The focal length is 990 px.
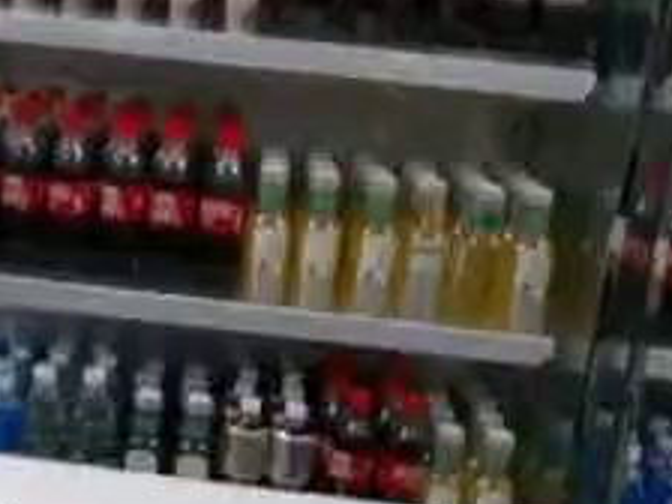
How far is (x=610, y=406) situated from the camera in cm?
137.3

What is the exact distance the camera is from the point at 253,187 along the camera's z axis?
55.26 inches

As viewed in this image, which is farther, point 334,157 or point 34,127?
point 334,157

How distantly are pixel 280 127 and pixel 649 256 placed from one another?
24.76 inches

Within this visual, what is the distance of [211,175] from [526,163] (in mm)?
554

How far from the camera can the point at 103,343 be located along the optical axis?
5.074 feet

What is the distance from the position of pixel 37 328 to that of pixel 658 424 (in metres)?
0.98

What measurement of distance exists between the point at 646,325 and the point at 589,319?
0.07m

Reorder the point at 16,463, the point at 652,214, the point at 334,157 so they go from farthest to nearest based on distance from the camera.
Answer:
the point at 334,157 > the point at 652,214 > the point at 16,463

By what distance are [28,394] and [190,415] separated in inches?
9.37

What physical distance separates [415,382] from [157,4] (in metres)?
0.69

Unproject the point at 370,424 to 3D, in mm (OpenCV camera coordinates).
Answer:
(44, 247, 1433)

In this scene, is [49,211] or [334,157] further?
[334,157]

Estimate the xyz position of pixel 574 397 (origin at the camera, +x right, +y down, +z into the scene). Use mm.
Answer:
(308, 195, 1377)

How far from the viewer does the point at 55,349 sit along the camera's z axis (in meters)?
1.46

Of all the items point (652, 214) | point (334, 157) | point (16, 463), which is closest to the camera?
point (16, 463)

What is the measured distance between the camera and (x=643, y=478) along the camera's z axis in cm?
150.0

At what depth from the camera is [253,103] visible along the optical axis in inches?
65.25

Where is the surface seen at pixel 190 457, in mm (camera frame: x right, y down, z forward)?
(-213, 298, 1413)

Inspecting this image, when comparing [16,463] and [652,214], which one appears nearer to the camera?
[16,463]

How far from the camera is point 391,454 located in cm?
145.2

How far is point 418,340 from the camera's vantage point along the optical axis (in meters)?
1.41

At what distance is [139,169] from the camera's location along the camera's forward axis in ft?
4.47
